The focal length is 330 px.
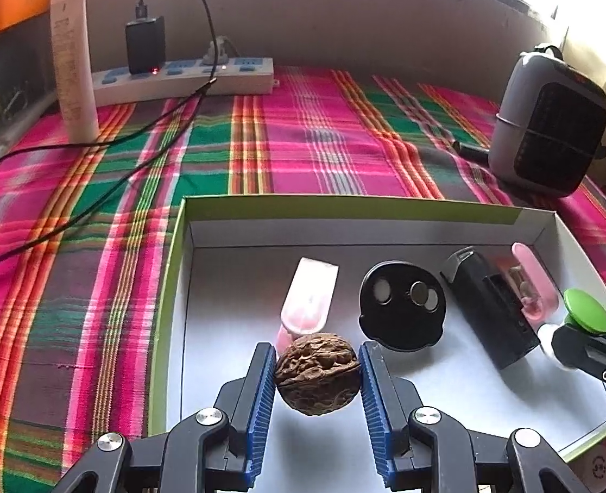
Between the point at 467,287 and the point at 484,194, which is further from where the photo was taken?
the point at 484,194

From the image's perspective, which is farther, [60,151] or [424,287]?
[60,151]

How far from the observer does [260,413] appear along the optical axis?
0.08 meters

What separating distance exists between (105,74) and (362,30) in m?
0.38

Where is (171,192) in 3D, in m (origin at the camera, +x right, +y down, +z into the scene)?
(-0.087, -0.036, 0.209)

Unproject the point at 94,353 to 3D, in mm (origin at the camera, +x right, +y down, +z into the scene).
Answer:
(-98, 48, 129)

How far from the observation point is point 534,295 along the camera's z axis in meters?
0.16

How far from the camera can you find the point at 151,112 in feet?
0.98

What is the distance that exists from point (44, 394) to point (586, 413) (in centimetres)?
28.3

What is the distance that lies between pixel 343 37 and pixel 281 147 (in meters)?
0.32

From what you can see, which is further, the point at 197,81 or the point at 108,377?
the point at 197,81

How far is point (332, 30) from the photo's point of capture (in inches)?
17.37

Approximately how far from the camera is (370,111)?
343 mm

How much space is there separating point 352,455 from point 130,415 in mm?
92

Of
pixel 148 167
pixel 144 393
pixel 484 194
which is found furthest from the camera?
pixel 484 194

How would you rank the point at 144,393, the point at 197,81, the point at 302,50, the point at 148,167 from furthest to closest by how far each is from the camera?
the point at 302,50
the point at 197,81
the point at 148,167
the point at 144,393

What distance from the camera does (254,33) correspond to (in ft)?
1.41

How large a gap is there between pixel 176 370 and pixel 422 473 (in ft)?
0.32

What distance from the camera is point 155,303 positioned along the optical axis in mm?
153

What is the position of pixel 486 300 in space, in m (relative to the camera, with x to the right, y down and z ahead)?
(0.091, 0.026, 0.147)

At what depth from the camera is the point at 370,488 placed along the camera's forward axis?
0.10 metres

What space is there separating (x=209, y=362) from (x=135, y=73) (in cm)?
35.4

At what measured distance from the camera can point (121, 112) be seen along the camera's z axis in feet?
1.00
